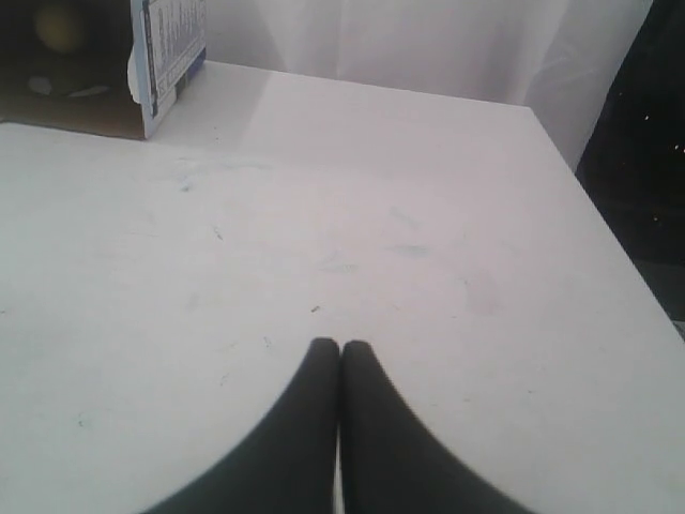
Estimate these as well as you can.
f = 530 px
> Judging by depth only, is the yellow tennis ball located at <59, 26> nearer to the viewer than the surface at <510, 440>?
no
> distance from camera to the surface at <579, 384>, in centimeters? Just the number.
32
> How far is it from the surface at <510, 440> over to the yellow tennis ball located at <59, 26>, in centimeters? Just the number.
59
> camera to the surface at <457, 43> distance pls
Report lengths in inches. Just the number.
30
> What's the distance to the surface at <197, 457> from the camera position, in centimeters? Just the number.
25
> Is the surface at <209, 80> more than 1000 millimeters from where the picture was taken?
no
